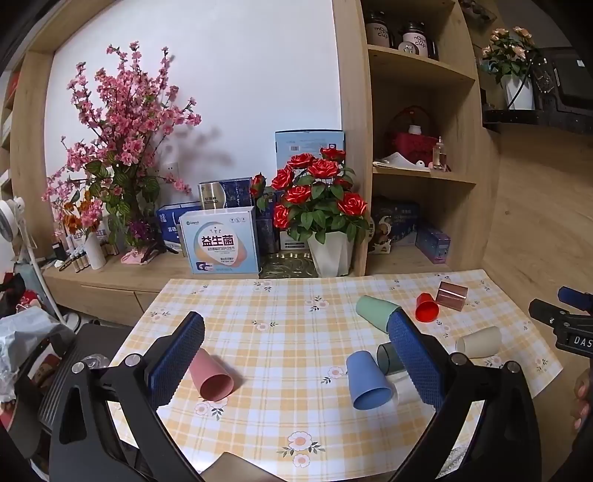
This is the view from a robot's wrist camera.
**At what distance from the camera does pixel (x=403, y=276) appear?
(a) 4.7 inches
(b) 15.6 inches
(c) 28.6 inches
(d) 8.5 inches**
c

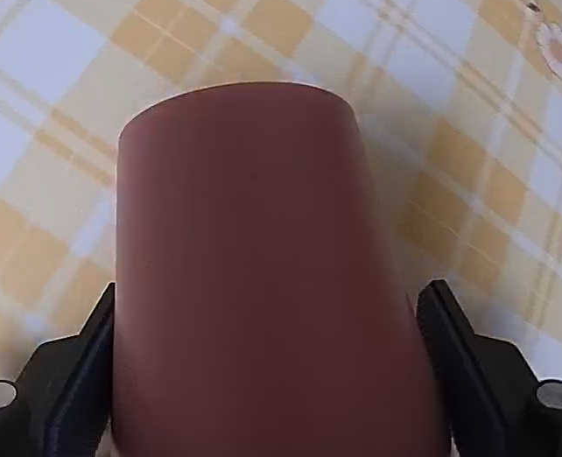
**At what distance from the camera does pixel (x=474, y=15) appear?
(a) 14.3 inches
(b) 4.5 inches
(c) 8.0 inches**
c

